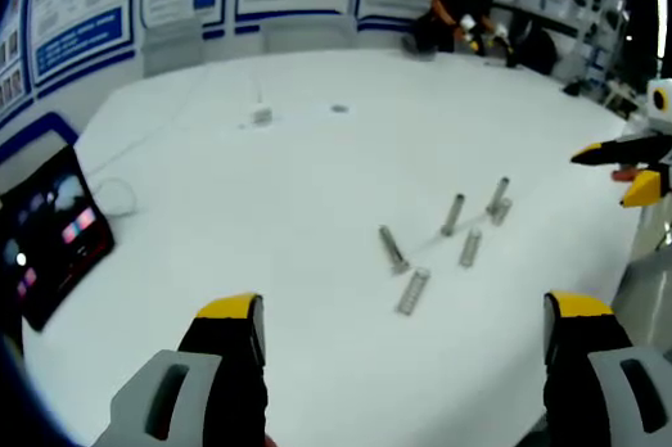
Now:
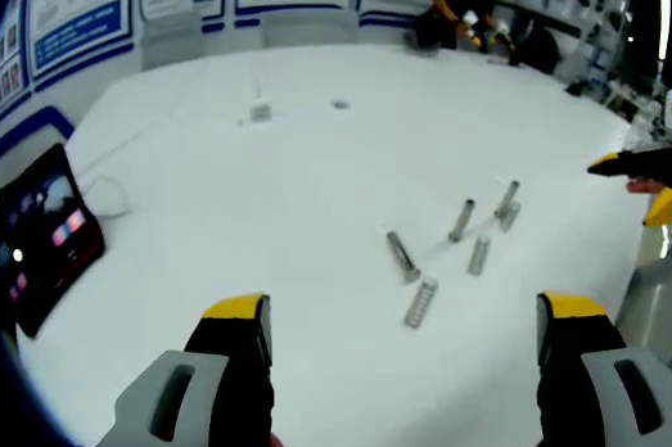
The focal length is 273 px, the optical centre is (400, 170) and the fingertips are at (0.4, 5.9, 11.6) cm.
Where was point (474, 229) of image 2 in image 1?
[466, 223]
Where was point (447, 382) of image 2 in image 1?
[440, 368]
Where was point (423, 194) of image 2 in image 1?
[416, 192]
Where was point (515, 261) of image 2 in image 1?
[507, 253]
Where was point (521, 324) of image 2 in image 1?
[513, 314]
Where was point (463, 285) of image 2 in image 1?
[455, 276]
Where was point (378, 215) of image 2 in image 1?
[372, 212]
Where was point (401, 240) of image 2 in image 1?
[392, 234]
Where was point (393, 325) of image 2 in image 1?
[386, 313]
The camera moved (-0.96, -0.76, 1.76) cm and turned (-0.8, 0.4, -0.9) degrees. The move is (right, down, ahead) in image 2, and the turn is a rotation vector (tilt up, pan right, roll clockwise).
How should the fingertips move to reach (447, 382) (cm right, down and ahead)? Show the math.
Same point in image 1: (440, 368)
Lens distortion: too large to triangulate
Depth by eye ≈ 17.4 cm
Right of the camera ≈ 4.0 cm
Down from the camera ≈ 17.5 cm
From the fingertips = (right, down, depth) − fingertips = (4.0, 17.5, 17.4) − (0.4, 5.9, 11.6) = (3.6, 11.6, 5.8) cm
Between the fingers? no
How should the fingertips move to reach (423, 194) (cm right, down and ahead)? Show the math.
Same point in image 1: (416, 192)
Lens distortion: small
Corrected for the turn = (416, 192) rotated by (0.8, -0.4, 0.9) degrees = (414, 188)
Shift in x = 414 − 423 = -9 px, too small to triangulate
Depth by eye ≈ 36.6 cm
Right of the camera = (x − centre x) × depth / focal length = (423 − 400) × 36.6 / 273 = 3.1 cm
Down from the camera = (y − centre y) × depth / focal length = (194 − 170) × 36.6 / 273 = 3.2 cm
From the fingertips = (right, down, depth) − fingertips = (3.1, 3.2, 36.6) − (0.4, 5.9, 11.6) = (2.7, -2.7, 25.0) cm
Between the fingers? no
